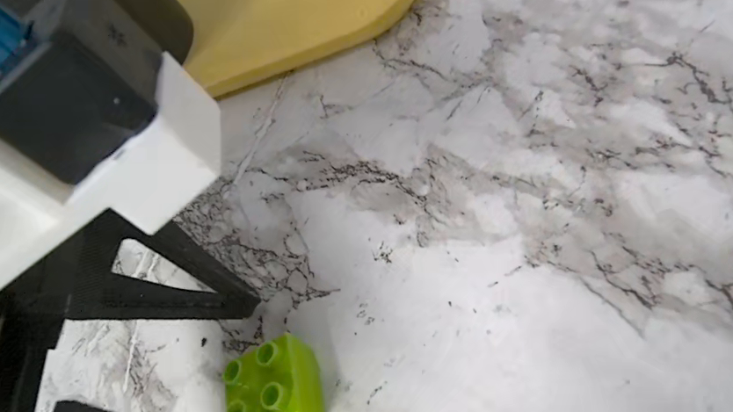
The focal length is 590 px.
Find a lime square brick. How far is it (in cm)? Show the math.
Pixel: (273, 387)
Opposite edges: (226, 401), (321, 385)
Span in pixels = √((321 − 226)² + (401 − 385)²) = 96 px
Real span ≈ 3.7 cm
Distance from the camera = focal length × real span / span in pixels = 590 × 3.7 / 96 = 22.7 cm
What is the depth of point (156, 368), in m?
0.279
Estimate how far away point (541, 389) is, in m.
0.192
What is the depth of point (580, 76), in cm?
23.2
